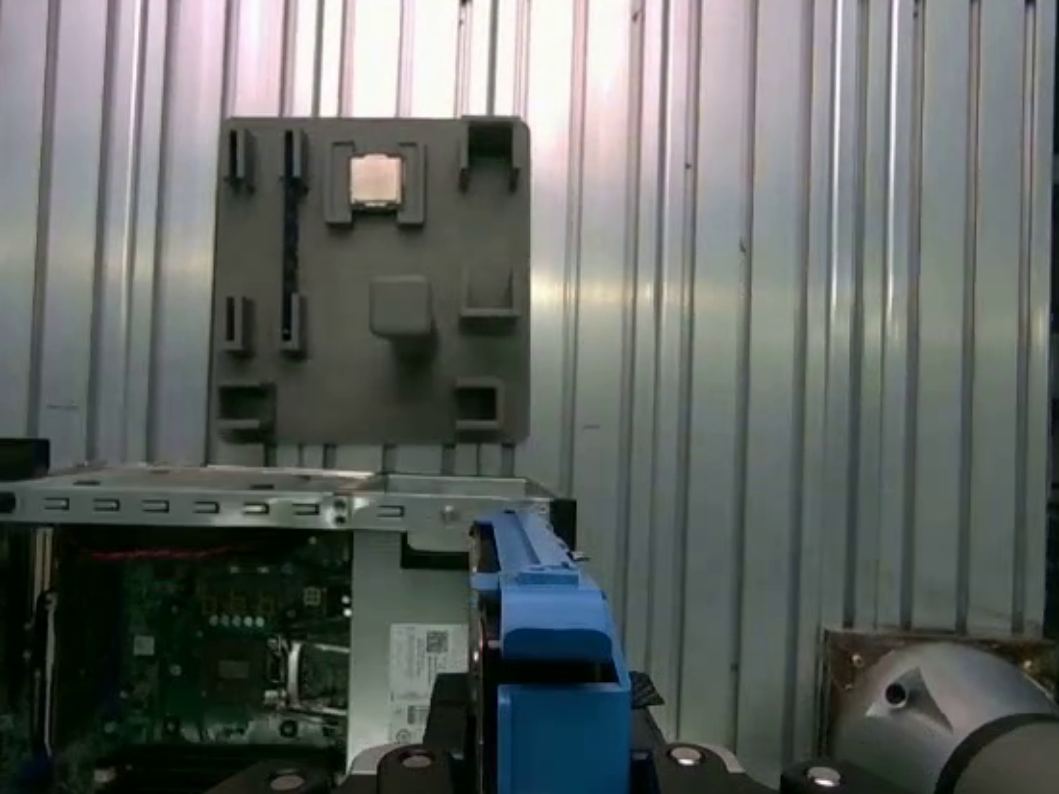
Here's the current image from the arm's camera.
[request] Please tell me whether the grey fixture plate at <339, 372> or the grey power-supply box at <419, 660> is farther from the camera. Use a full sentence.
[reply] Comparing the grey power-supply box at <419, 660> and the grey fixture plate at <339, 372>, the more distant object is the grey fixture plate.
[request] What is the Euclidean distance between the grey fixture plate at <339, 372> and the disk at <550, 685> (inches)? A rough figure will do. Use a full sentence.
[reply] The actual distance between the grey fixture plate at <339, 372> and the disk at <550, 685> is close to 16 inches.
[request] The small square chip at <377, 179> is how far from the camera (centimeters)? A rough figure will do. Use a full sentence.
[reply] The distance from the camera to the small square chip at <377, 179> is 50 centimeters.
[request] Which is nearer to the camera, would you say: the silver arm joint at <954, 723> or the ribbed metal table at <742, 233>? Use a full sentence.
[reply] Between the silver arm joint at <954, 723> and the ribbed metal table at <742, 233>, the one that comes first in depth is the silver arm joint.
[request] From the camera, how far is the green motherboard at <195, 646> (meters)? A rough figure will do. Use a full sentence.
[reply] Looking through the camera, the green motherboard at <195, 646> is about 0.49 meters away.
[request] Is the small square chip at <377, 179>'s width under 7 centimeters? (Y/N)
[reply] Y
